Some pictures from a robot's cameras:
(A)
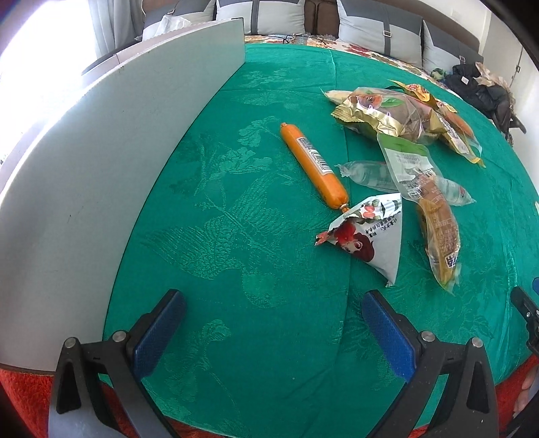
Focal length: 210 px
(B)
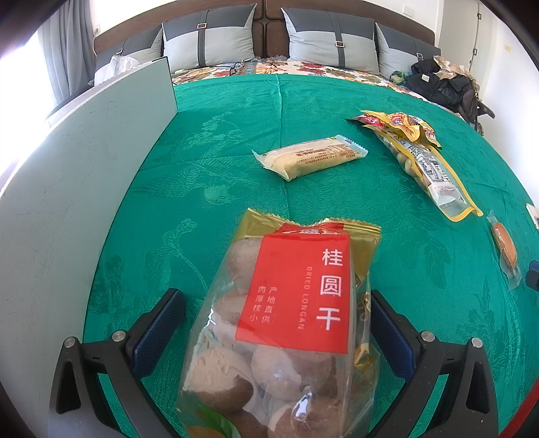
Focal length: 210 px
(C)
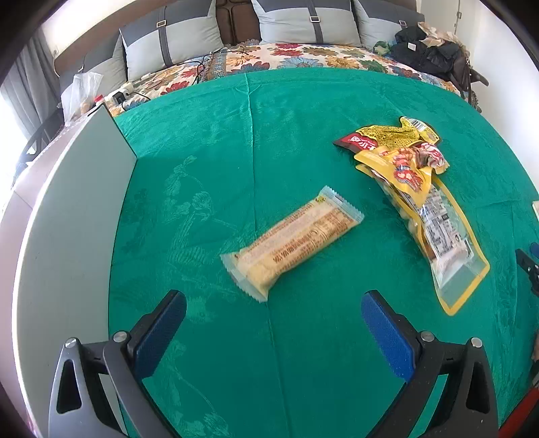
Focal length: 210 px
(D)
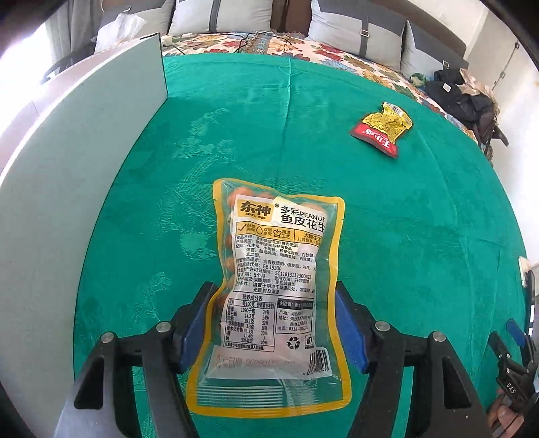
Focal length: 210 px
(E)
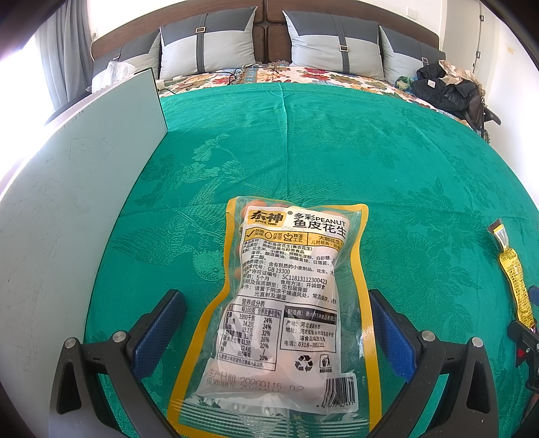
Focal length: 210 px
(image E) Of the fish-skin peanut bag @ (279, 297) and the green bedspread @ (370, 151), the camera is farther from the green bedspread.
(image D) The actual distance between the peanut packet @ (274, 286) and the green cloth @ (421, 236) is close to 16.0 centimetres.
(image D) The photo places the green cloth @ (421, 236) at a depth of 16.7 centimetres.
